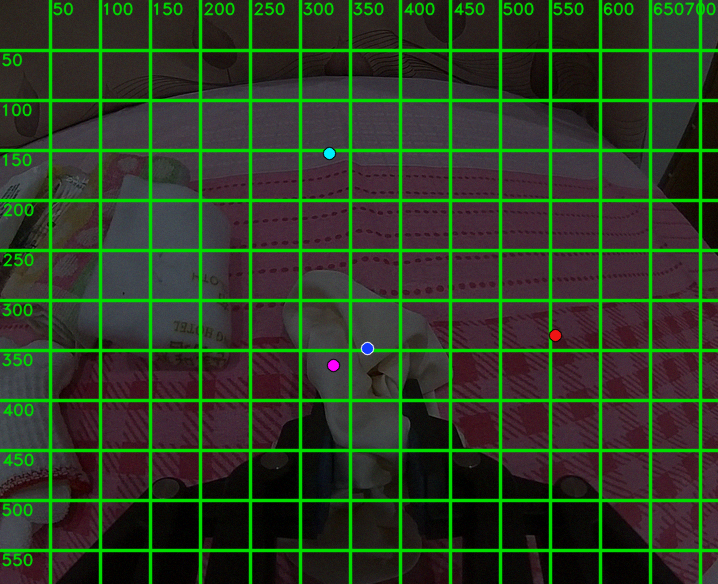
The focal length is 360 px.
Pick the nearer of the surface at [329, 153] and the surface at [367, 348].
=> The surface at [367, 348]
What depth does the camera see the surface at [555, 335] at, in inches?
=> About 5.8 inches
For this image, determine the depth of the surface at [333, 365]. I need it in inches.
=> About 3.8 inches
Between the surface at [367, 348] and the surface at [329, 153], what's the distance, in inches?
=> About 7.2 inches
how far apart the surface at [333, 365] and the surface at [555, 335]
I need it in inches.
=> About 4.3 inches
